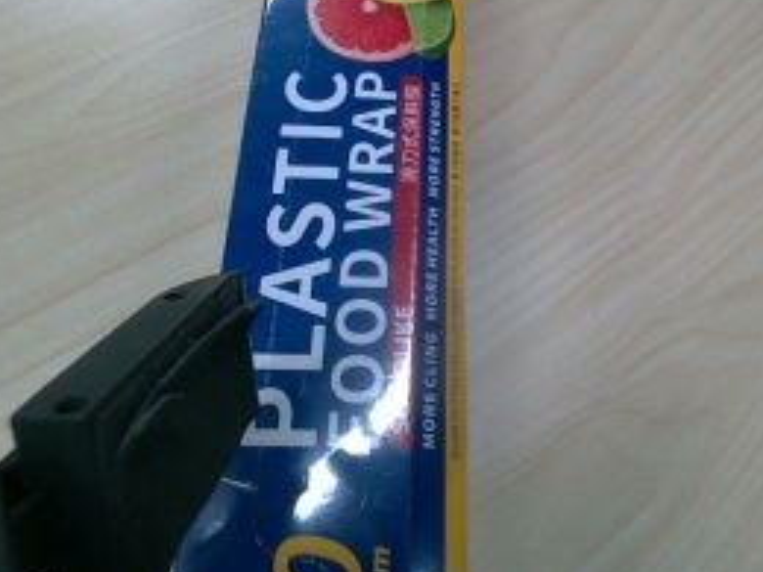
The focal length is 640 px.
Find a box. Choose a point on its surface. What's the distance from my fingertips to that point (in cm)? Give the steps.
Where the fingertips would meet: at (512, 303), depth ≈ 11.4 cm
Box: at (330, 529), depth ≈ 11.0 cm
Ahead = object depth − fingertip depth = 11.0 − 11.4 = -0.4 cm
Right of the fingertips ≈ -3.2 cm
Down from the fingertips ≈ 3.9 cm
Total distance = √(ahead² + right² + down²) = √((-0.4)² + (-3.2)² + 3.9²) = 5.1 cm
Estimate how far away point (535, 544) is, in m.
0.169
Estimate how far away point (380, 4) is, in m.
0.157
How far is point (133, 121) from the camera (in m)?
0.192
